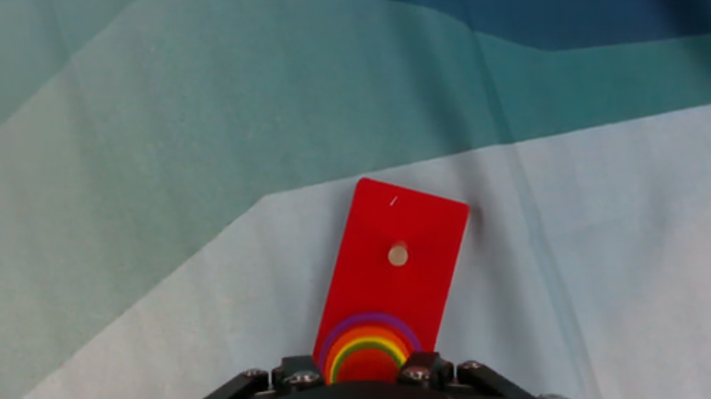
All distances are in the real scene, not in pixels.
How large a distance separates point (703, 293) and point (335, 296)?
184 millimetres

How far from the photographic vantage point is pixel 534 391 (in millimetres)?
324

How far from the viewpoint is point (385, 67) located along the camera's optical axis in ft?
1.090

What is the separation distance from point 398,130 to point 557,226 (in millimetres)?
94

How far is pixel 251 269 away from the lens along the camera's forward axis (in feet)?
1.095

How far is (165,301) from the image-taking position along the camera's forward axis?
1.100 ft

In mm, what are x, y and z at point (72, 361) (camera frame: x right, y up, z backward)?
(-146, -83, -337)

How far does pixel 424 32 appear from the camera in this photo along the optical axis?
332 millimetres

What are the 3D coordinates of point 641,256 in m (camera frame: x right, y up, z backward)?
(0.144, -0.029, -0.324)

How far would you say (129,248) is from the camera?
337 millimetres

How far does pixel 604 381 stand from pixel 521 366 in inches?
1.65

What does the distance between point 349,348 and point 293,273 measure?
0.058 m

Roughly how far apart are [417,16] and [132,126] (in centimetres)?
15.8

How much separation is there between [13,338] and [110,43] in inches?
6.33

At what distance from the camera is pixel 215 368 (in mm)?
334

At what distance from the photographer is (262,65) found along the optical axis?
1.100ft

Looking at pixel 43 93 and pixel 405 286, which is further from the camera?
pixel 43 93

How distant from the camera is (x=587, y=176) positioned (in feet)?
1.071

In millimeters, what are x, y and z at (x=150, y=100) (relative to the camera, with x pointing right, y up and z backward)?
(-106, 51, -338)
